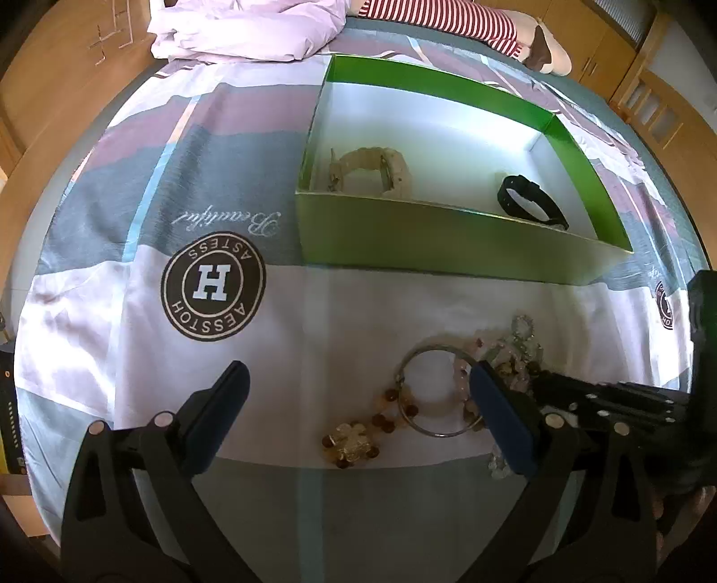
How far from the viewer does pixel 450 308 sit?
0.188 m

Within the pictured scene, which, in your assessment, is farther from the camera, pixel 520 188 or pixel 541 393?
pixel 520 188

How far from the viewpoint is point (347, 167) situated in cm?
22.1

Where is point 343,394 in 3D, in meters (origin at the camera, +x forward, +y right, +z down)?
(0.157, -0.009, 0.066)

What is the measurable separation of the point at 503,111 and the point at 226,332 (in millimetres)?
358

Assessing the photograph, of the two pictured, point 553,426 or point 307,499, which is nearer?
point 553,426

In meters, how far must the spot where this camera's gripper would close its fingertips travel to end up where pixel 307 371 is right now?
0.046

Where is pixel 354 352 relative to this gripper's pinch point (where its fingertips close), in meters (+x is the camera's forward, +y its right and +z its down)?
(0.038, -0.002, 0.007)

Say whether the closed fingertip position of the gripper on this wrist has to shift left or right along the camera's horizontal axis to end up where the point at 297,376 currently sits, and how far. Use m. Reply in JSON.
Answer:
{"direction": "left", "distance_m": 0.037}

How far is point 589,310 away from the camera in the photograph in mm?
203

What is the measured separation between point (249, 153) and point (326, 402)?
22.6 centimetres

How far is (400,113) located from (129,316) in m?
0.321

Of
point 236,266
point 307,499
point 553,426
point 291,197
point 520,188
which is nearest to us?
point 553,426

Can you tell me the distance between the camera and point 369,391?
15.9 centimetres

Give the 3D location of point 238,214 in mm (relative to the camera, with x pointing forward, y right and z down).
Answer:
(199, -95, -56)

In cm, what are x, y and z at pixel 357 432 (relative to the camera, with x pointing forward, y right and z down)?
(14.2, 0.0, 8.4)

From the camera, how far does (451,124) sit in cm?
27.4

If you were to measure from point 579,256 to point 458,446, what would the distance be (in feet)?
0.543

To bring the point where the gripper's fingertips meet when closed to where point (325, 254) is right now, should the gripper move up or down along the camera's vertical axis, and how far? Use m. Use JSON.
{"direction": "up", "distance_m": 0.054}

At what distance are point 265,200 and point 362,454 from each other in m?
0.196

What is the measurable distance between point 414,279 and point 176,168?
0.231 meters

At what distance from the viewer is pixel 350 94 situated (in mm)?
245

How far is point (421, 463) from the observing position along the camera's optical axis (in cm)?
14.3

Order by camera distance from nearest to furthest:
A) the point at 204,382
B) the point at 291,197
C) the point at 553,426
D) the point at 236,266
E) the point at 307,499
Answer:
the point at 553,426 → the point at 307,499 → the point at 204,382 → the point at 236,266 → the point at 291,197

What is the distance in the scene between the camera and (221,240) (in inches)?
7.37

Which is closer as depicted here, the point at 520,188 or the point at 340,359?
the point at 340,359

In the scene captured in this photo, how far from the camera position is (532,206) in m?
0.244
